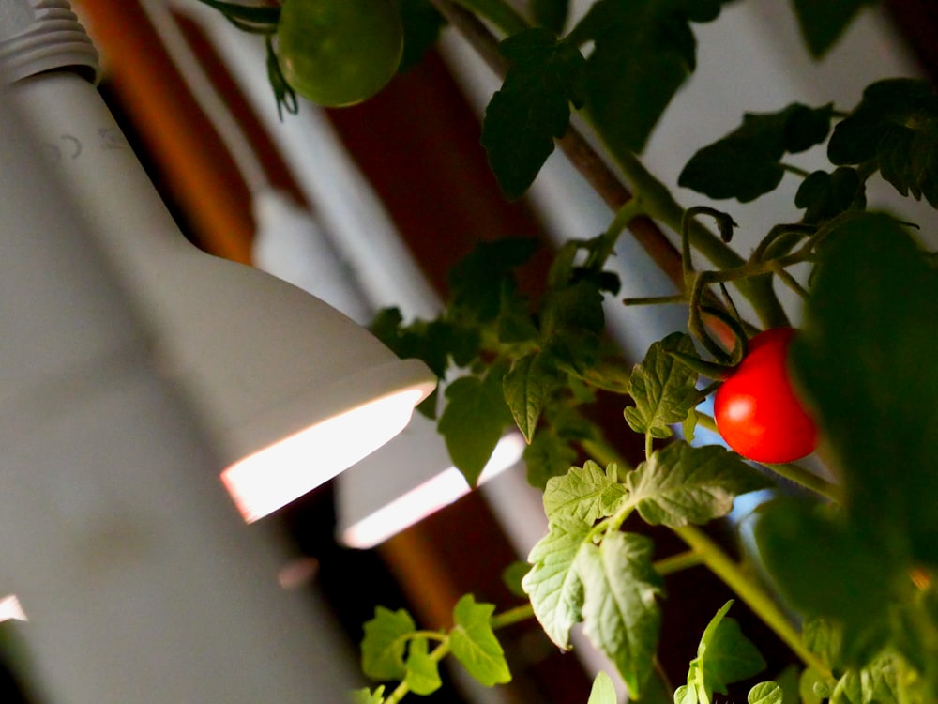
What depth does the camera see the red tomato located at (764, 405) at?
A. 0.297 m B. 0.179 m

A. 0.297 m

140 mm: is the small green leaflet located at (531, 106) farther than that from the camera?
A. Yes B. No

A. Yes

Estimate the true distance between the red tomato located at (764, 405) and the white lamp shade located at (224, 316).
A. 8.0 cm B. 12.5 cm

B. 12.5 cm

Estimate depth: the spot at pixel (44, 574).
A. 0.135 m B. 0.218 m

B. 0.218 m

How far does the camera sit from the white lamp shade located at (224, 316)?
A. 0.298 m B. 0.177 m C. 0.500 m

A. 0.298 m

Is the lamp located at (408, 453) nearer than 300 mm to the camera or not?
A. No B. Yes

A. No

